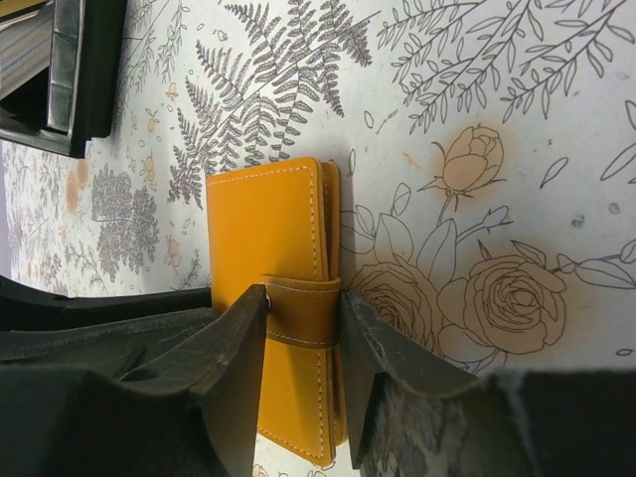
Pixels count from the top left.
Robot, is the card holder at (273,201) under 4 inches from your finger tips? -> yes
